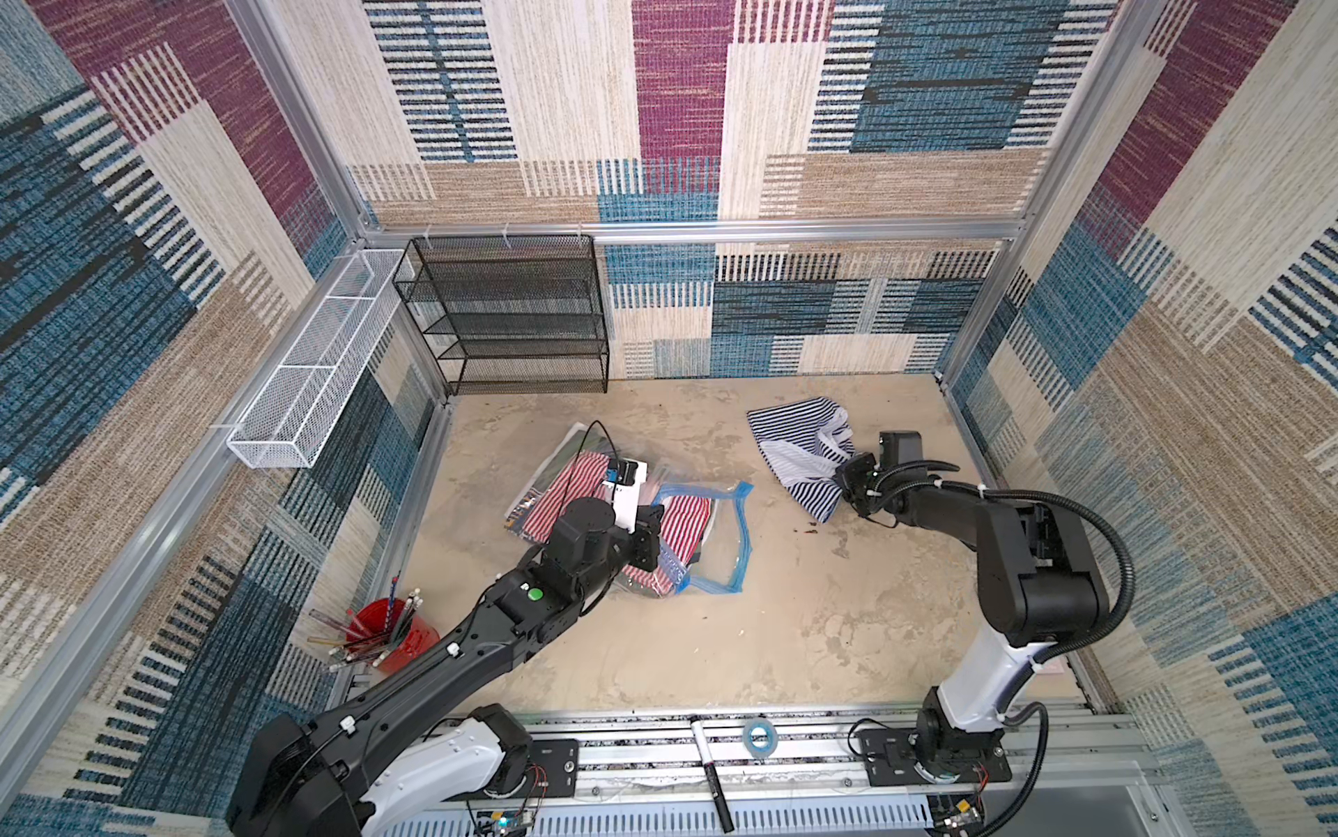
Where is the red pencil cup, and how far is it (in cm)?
(388, 634), 80.1 cm
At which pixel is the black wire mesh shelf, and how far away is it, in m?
(489, 307), 1.102 m
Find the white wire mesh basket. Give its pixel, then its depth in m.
(290, 420), 0.717 m
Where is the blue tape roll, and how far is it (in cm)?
(760, 737), 78.4 cm
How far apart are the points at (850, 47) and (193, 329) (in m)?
0.933
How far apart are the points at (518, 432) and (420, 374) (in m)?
0.265
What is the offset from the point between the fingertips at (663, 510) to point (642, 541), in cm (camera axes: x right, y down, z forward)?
-2.5, 2.6, -9.9
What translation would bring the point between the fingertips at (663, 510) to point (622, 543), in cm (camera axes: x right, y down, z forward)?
-4.9, 2.5, -11.1
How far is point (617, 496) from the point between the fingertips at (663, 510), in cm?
12.9
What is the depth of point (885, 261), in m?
1.042
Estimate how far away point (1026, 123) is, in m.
0.842
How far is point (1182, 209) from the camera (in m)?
0.679
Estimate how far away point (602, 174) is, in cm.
89.2
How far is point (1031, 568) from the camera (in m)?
0.508
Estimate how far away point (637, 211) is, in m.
0.947
